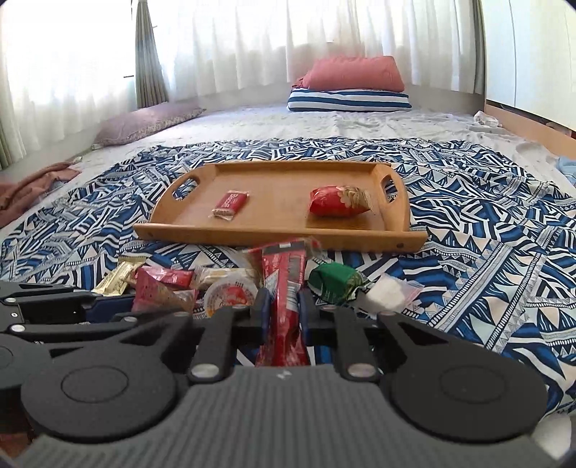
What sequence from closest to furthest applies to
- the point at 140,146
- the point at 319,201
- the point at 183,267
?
the point at 183,267
the point at 319,201
the point at 140,146

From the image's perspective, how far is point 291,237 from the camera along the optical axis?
29.5cm

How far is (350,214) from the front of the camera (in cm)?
33.0

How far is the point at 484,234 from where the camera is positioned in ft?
0.943

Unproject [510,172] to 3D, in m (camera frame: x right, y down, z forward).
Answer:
(0.537, -0.136, 0.460)

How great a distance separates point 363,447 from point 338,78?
4.772ft

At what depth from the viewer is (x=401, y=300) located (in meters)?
0.204

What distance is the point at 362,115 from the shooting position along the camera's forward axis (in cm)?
109.9

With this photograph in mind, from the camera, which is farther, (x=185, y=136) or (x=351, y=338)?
(x=185, y=136)

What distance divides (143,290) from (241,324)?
0.334 ft

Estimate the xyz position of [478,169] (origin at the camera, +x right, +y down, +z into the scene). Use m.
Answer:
(0.441, -0.137, 0.483)

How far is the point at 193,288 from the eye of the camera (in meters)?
0.247

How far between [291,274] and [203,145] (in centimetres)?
76.4

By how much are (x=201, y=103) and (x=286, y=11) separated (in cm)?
86.5

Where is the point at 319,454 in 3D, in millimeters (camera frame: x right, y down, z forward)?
(6, 38, 33)

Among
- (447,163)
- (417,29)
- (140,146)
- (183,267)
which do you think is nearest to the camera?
(183,267)

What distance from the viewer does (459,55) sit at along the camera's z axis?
1181 mm

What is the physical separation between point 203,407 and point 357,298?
193mm

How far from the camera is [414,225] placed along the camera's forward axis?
12.70 inches

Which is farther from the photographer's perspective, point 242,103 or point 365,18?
point 242,103

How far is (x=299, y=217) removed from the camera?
0.357 metres

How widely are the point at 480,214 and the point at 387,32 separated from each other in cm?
154.9
